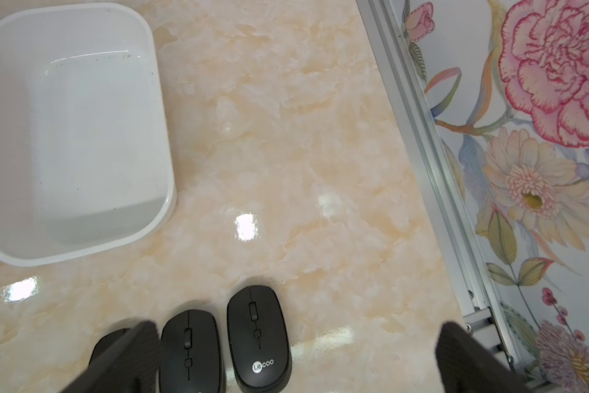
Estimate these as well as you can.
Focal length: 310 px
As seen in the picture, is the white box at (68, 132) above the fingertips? Yes.
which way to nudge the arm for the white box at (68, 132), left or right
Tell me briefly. Left!
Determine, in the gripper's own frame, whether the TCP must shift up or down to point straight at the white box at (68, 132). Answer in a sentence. Shift down.
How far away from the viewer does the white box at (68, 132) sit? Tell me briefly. Roughly 35.4 cm from the viewpoint.
